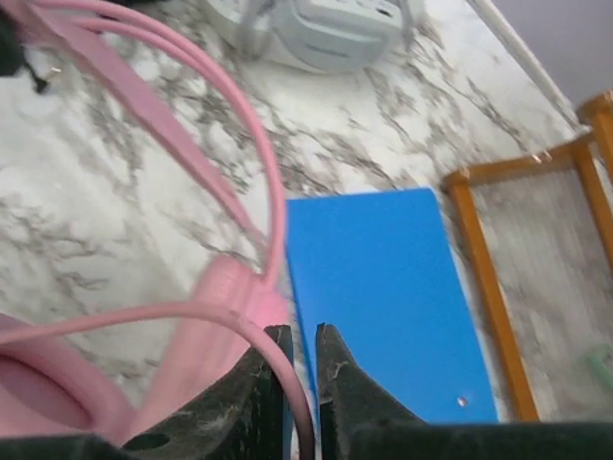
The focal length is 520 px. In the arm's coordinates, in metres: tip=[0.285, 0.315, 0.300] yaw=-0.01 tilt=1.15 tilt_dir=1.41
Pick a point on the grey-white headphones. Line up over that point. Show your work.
Grey-white headphones: at (329, 8)
Spot straight below the gripper: (205, 379)
Error right in the picture ≈ 0.072 m
Error up in the picture ≈ 0.280 m
Picture right, in the arm's axes = (cos(yaw), sin(yaw)) = (cos(-0.01), sin(-0.01)) = (1.000, -0.010)
Picture up, in the arm's axes = (-sin(yaw), cos(yaw)) = (0.010, 1.000)
Move = error right × picture right + error up × picture up = 0.072 × (1.000, -0.010) + 0.280 × (0.010, 1.000) = (0.075, 0.279) m
Target = tip + move = (0.285, 0.315) + (0.075, 0.279) = (0.360, 0.594) m
Length of the move = √(0.075² + 0.279²) = 0.289 m
Lined up already (within 0.02 m)? 0.289 ≥ 0.02, so no
